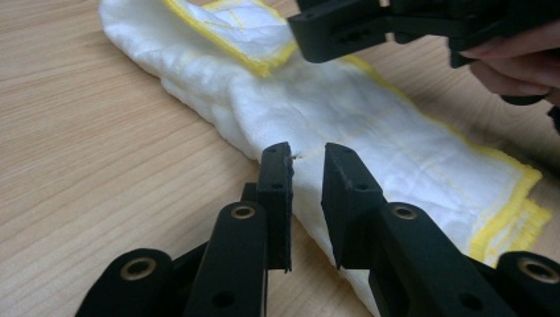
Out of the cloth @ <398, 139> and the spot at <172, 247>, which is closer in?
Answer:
The spot at <172, 247>.
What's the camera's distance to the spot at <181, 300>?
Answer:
2.4 in.
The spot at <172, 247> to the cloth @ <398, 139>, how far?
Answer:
5.7 in.
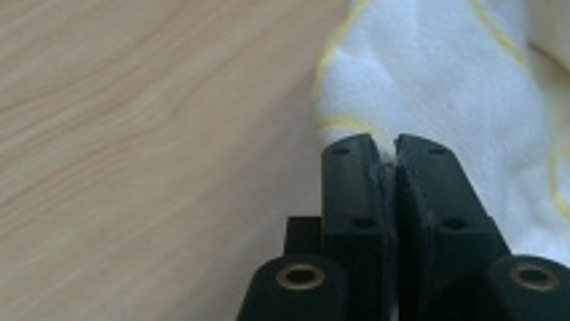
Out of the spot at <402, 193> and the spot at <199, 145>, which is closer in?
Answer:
The spot at <402, 193>.
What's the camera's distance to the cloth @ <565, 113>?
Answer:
6.9 in.
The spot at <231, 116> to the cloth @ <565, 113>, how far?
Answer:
4.1 in.
